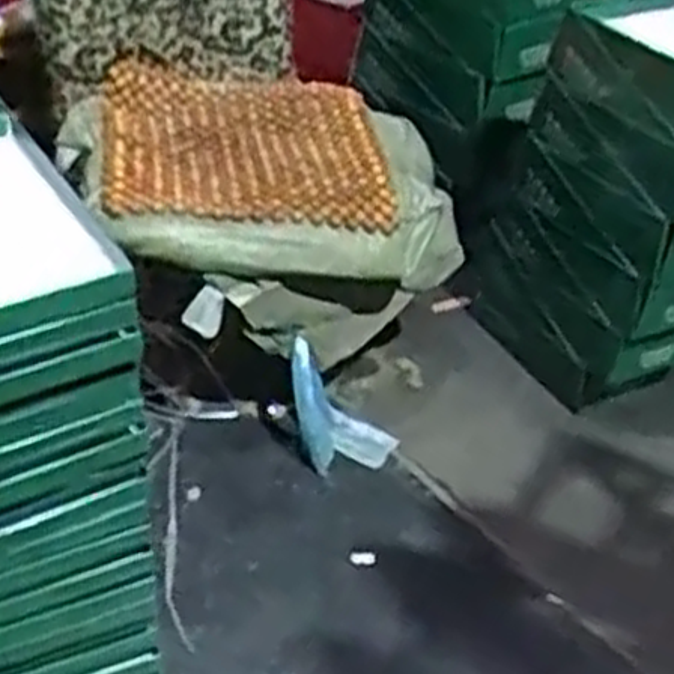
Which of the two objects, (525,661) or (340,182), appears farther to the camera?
(340,182)

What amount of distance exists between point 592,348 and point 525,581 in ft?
1.494

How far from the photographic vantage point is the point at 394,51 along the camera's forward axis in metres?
2.023

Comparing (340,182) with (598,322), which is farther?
(598,322)

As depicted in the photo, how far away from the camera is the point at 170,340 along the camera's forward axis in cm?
186.6

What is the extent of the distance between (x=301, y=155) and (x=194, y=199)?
20.3cm

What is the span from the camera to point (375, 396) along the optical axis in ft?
6.333

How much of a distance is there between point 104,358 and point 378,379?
93.7cm

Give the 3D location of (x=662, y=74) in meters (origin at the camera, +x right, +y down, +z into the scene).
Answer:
(0.416, -0.333, 1.444)

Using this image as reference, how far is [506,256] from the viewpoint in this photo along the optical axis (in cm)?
189.4

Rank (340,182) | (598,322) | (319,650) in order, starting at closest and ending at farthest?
(319,650), (340,182), (598,322)

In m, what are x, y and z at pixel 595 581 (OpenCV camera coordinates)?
(0.377, 0.356, 1.579)

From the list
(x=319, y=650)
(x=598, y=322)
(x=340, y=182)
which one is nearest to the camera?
(x=319, y=650)

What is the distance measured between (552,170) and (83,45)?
71.8 centimetres

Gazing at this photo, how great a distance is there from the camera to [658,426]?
1827 millimetres

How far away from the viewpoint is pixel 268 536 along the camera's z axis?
1.614 metres

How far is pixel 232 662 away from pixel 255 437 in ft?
1.375

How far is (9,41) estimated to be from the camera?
1.901m

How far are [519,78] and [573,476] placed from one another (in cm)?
63.9

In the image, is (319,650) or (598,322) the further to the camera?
(598,322)

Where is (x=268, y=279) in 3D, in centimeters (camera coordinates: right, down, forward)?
(-9.5, -7.9, 155.3)

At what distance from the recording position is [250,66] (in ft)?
5.926

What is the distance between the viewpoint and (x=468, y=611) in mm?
1521
